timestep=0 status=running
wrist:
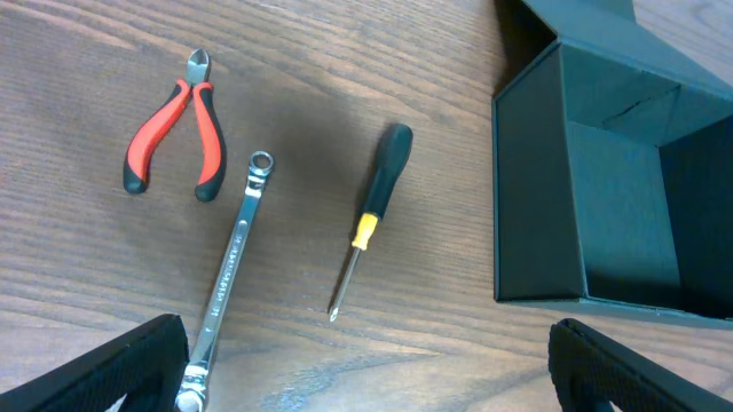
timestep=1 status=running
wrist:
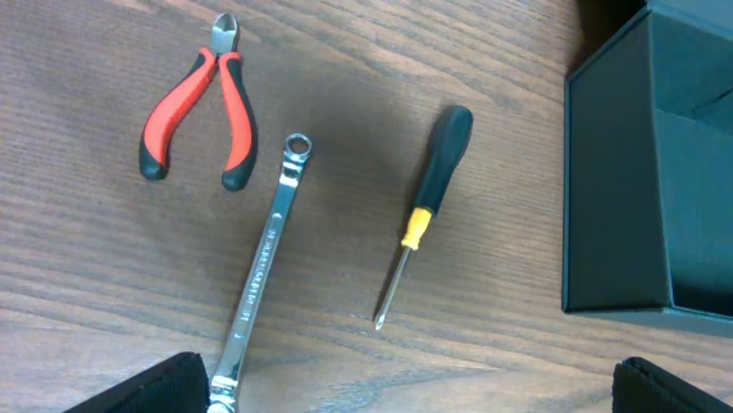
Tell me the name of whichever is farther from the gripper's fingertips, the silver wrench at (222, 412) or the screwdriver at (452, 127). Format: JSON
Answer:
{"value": "screwdriver"}
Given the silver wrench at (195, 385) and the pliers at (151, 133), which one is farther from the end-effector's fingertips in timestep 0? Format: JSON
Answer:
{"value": "pliers"}
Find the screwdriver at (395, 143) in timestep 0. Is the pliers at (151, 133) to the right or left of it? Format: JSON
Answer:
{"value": "left"}
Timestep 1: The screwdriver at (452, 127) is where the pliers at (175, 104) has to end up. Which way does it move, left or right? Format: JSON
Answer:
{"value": "right"}
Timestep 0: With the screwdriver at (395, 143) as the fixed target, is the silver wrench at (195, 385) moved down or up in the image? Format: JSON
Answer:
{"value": "up"}
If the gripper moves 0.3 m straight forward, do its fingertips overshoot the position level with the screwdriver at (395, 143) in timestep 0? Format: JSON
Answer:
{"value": true}
